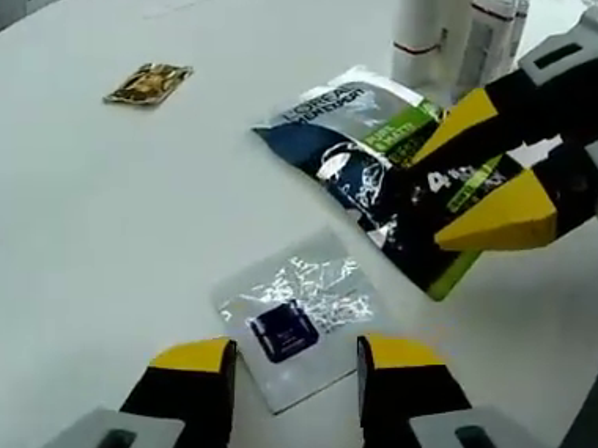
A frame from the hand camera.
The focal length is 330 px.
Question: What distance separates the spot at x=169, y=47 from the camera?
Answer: 295 mm

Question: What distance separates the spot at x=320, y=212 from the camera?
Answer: 172 mm

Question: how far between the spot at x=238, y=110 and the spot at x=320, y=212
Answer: 105 mm

